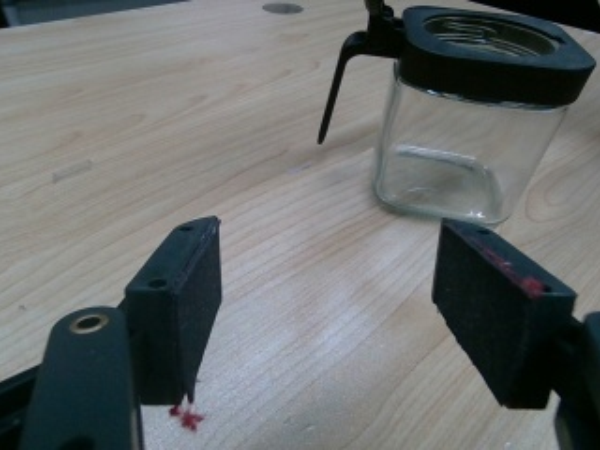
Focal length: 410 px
**Question:** So how far away from us is the spot at x=42, y=120 in this picture, in cm? Just the number.
**Answer:** 25.9

**Question:** How far away does the jar at x=469, y=120 sit from the point where this was shot, in cm? Just the number.
**Answer:** 17.2

**Question:** how far is it the jar at x=469, y=120 to the spot at x=599, y=64
Use cm. Just the number.
**Answer:** 33.9

**Question:** How much distance separates the camera from the spot at x=518, y=370, in cm? Just the number.
**Answer:** 7.2

**Question:** How far is the spot at x=599, y=64 from where the picture was taken, in cm? Just the number.
**Answer:** 40.2

**Question:** The spot at x=321, y=162 and the spot at x=15, y=338: which one is nearer to the camera?
**Answer:** spot at x=15, y=338

**Question:** How long would a straight line from the spot at x=15, y=338 to the spot at x=209, y=139 be, in cm? Just the number.
**Answer:** 15.3

